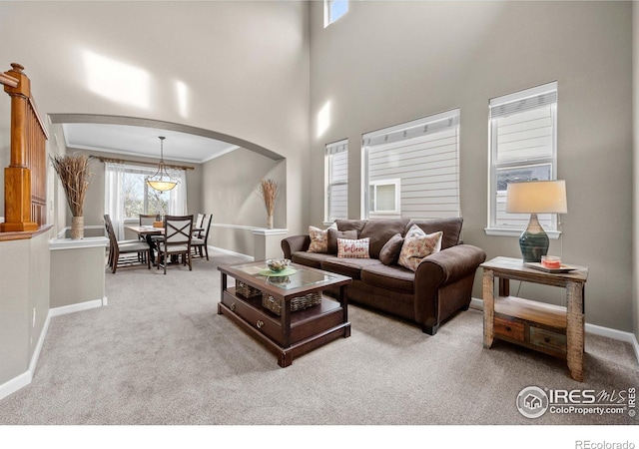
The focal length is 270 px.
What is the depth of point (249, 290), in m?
2.533
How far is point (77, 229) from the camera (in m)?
2.910
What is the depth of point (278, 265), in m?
2.355
